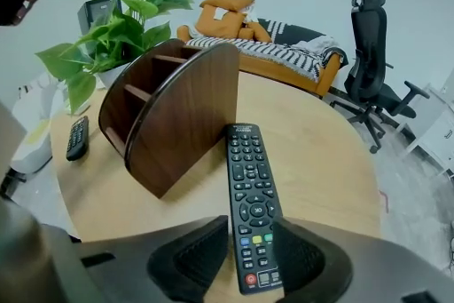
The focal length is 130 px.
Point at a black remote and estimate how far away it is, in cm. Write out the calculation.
Position in the image: (255, 204)
Edge pixels: (230, 209), (279, 206)
Span in pixels = √((279 - 230)² + (209 - 206)²) = 49 px
Physical span ≈ 4.7 cm
Distance = focal length · physical span / span in pixels = 130 · 4.7 / 49 = 12.5 cm
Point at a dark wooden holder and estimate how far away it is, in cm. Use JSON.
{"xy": [168, 107], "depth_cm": 9.4}
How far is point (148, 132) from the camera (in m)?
0.088
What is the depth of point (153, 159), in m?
0.103
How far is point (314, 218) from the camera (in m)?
0.134
